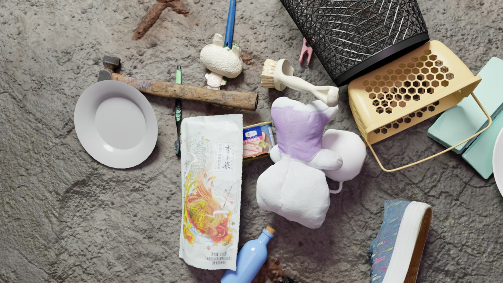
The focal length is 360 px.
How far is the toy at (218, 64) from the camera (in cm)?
70.0
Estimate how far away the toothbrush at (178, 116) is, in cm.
71.5
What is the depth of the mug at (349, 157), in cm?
64.0
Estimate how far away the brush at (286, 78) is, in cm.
58.6
